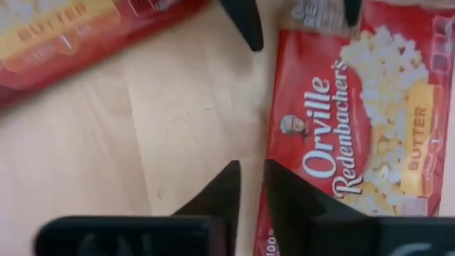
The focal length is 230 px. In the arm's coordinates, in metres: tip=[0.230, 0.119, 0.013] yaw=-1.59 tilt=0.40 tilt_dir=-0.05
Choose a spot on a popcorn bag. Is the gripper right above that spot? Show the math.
Popcorn bag: pixel (359, 116)
Spot straight below the gripper: (247, 163)
Gap right in the image ≈ 0.065 m
Gap up in the image ≈ 0.026 m
Image right, in the arm's axes = (cos(yaw), sin(yaw)) = (cos(-1.59), sin(-1.59)) = (-0.019, -1.000)
Image up, in the arm's axes = (-sin(yaw), cos(yaw)) = (1.000, -0.019)
Move = gap right × image right + gap up × image up = 0.065 × (-0.019, -1.000) + 0.026 × (1.000, -0.019) = (0.025, -0.065) m
Target = tip + move = (0.230, 0.119) + (0.025, -0.065) = (0.255, 0.054) m
Length of the move = √(0.025² + (-0.065)²) = 0.070 m
Lined up (within 0.02 m)? 0.070 ≥ 0.02, so no
